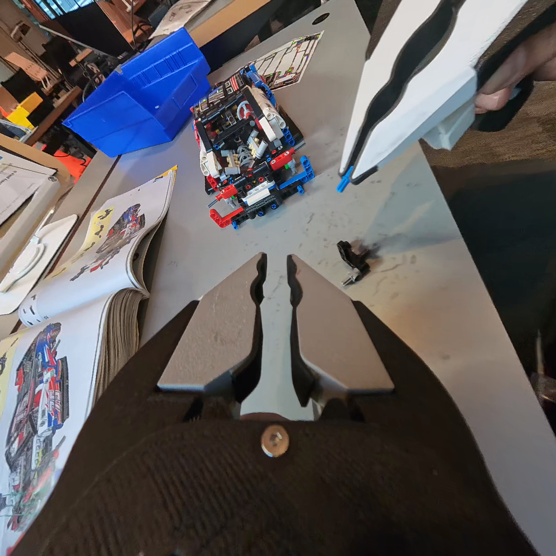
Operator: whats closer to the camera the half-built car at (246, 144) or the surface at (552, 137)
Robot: The half-built car at (246, 144), I think.
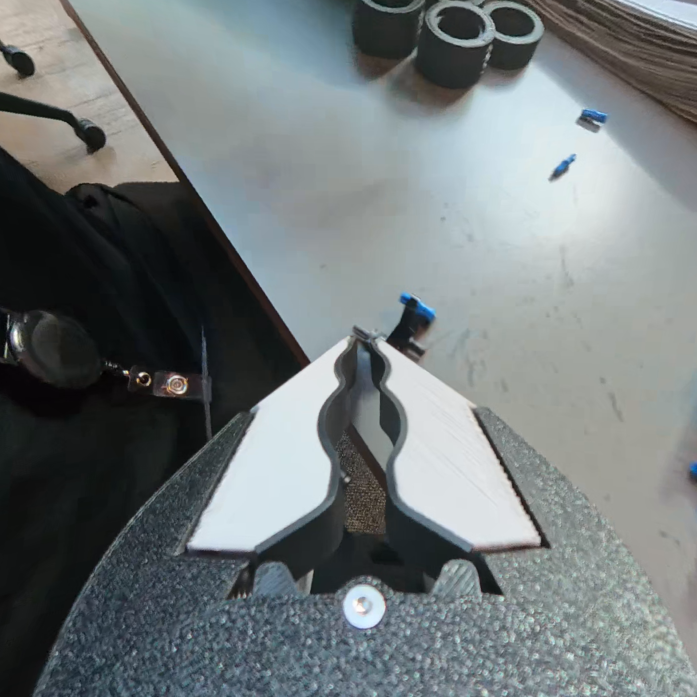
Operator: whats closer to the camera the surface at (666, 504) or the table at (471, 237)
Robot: The surface at (666, 504), I think.
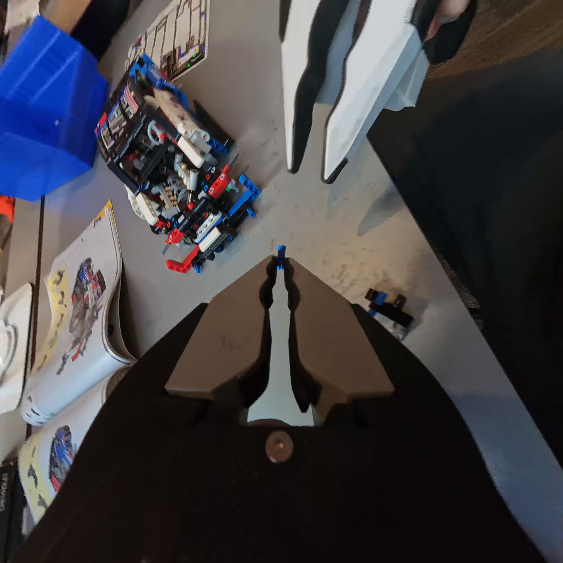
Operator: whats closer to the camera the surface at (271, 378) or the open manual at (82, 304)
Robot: The surface at (271, 378), I think.
